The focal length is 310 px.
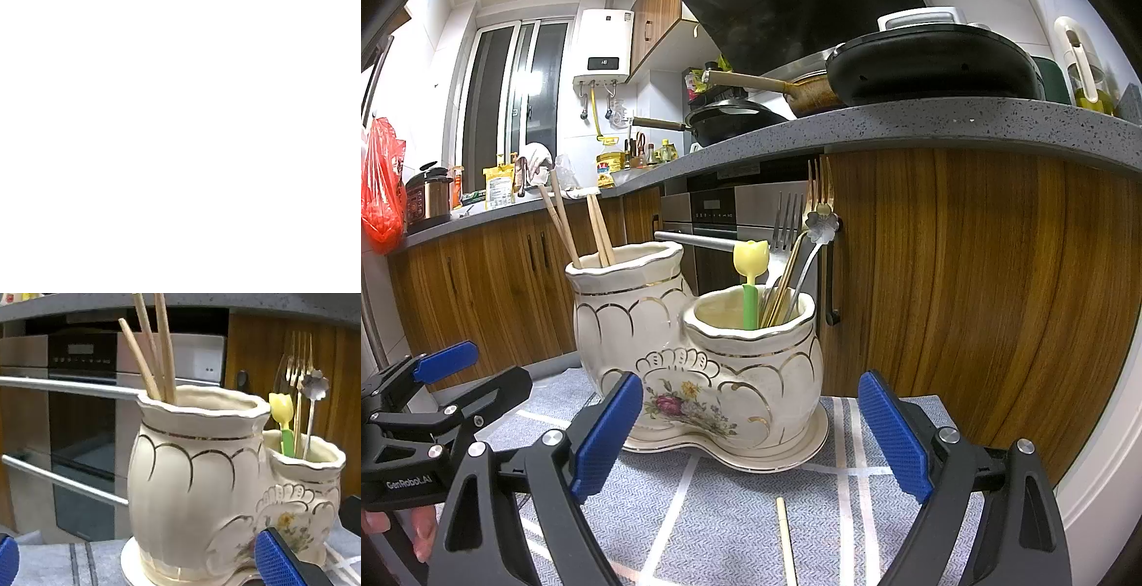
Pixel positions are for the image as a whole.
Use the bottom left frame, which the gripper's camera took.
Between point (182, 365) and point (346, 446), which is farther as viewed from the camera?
point (182, 365)

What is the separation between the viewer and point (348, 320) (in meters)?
0.35

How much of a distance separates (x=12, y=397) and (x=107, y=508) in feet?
1.23

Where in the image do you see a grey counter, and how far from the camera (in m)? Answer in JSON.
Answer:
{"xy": [238, 293], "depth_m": 0.399}

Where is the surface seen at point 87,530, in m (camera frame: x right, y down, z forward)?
(-0.213, 0.213, 0.671)

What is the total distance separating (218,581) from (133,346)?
0.553ft

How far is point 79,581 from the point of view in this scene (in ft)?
0.70

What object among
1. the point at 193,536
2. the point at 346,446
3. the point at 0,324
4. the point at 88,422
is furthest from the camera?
the point at 0,324

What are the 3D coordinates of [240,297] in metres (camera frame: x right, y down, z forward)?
(0.091, -0.202, 0.400)

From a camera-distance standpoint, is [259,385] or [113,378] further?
[113,378]

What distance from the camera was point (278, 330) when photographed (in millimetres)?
417

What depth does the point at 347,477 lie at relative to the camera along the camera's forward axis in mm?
422

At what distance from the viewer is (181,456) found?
164 millimetres

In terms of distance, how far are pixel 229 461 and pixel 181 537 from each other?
5.2 cm

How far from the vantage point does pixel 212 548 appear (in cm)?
17.4

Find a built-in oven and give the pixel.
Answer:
(83, 400)

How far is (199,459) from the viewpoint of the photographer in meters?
0.16

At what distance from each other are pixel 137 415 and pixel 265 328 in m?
0.27

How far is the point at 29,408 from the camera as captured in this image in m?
0.67
